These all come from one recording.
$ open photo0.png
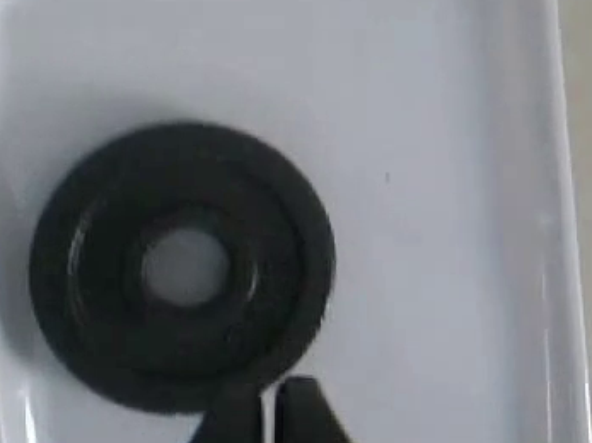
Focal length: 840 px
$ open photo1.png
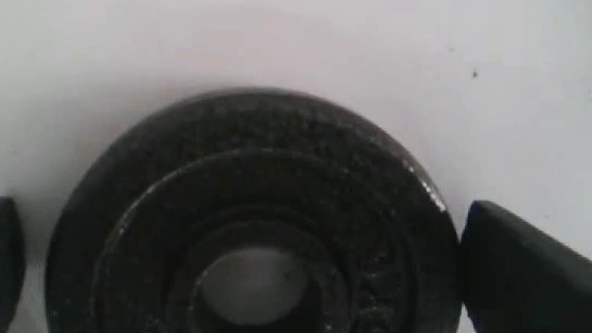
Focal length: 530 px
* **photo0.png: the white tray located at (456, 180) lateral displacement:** right 6.0 centimetres
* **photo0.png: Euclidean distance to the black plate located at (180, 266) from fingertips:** 14.0 centimetres
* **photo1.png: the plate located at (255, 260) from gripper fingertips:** 0.8 centimetres
